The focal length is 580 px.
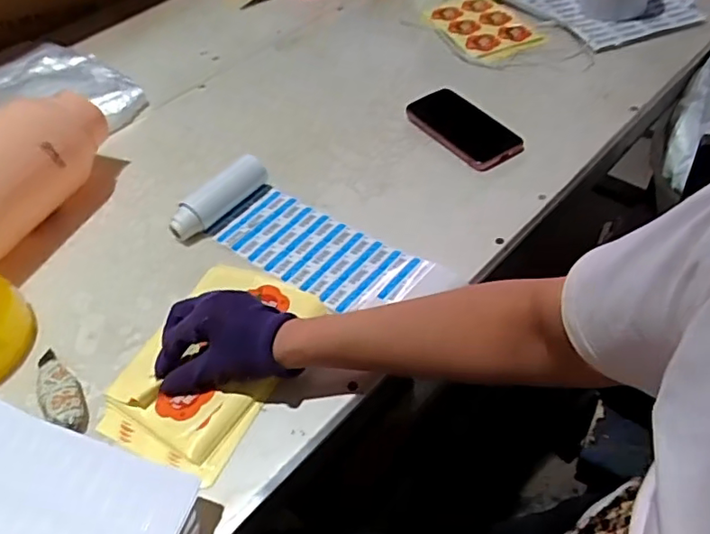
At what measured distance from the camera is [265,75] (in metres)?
0.939

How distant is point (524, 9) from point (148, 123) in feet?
2.143

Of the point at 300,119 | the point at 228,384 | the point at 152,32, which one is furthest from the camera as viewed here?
the point at 152,32

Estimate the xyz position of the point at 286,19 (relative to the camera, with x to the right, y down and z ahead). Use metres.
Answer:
(-0.129, -0.461, 1.082)

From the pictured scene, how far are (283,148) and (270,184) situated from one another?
7.2cm

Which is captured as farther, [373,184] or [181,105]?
[181,105]

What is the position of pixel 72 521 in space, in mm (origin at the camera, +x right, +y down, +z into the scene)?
(-220, 198, 452)

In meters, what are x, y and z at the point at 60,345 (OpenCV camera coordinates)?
(-0.306, 0.082, 0.604)

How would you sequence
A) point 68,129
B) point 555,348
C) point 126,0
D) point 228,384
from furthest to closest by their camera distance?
point 126,0, point 68,129, point 228,384, point 555,348

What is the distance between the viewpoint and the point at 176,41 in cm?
99.2

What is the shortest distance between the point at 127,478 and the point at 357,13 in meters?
0.854

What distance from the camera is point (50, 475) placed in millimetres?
478

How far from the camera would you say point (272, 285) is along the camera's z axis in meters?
0.624

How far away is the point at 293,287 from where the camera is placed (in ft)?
2.065

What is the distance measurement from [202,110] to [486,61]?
447 mm

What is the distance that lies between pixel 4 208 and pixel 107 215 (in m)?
0.115

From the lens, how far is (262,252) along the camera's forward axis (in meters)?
0.674

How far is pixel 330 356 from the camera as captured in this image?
510 millimetres

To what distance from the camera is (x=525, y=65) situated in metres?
0.878

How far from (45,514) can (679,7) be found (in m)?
1.098

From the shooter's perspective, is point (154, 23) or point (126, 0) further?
point (126, 0)

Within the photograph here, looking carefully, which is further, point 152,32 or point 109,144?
point 152,32

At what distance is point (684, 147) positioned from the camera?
2.843 feet
